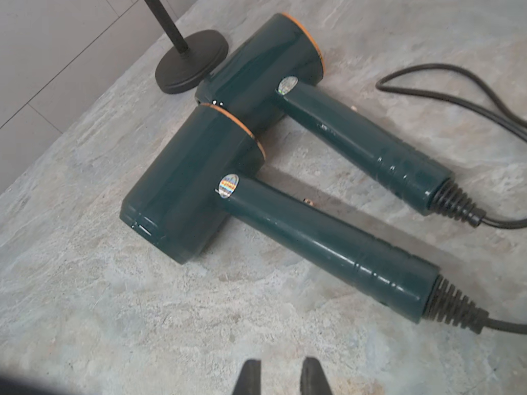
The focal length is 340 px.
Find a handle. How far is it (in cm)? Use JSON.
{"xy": [388, 273], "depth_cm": 19.9}
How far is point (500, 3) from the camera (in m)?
0.331
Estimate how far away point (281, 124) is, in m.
0.359
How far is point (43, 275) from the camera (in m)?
0.376
